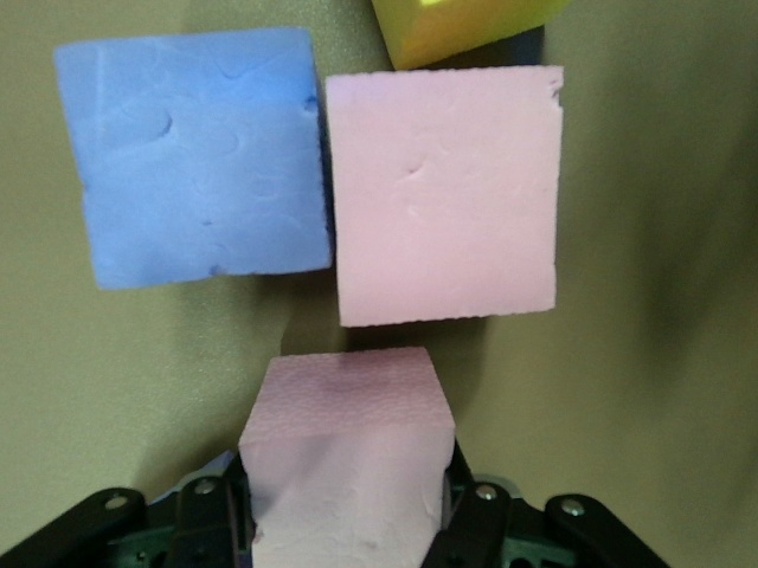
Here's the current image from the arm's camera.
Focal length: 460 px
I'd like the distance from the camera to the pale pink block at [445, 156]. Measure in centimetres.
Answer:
11.5 cm.
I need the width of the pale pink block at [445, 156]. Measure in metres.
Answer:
0.058 m.
